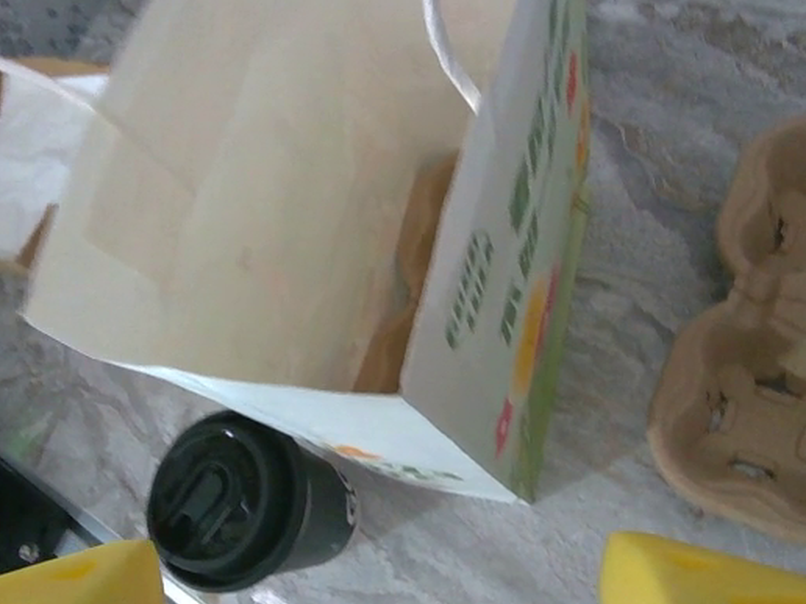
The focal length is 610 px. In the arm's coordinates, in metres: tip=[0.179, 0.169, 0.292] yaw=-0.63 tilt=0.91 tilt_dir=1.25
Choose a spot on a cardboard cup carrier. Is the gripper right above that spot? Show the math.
Cardboard cup carrier: pixel (770, 383)
Where the gripper would land: (570, 586)
Gap right in the picture ≈ 0.117 m
Gap up in the picture ≈ 0.096 m
Picture right, in the arm's axes = (cos(yaw), sin(yaw)) = (cos(-0.63), sin(-0.63)) = (0.808, -0.589)
Picture up, in the arm's axes = (-sin(yaw), cos(yaw)) = (0.589, 0.808)
Move = gap right · picture right + gap up · picture up = 0.117 · (0.808, -0.589) + 0.096 · (0.589, 0.808) = (0.151, 0.009) m
Goal = tip + move = (0.179, 0.169) + (0.151, 0.009) = (0.330, 0.178) m
Length of the move = √(0.151² + 0.009²) = 0.151 m
Lined up (within 0.02 m)? 0.151 ≥ 0.02, so no
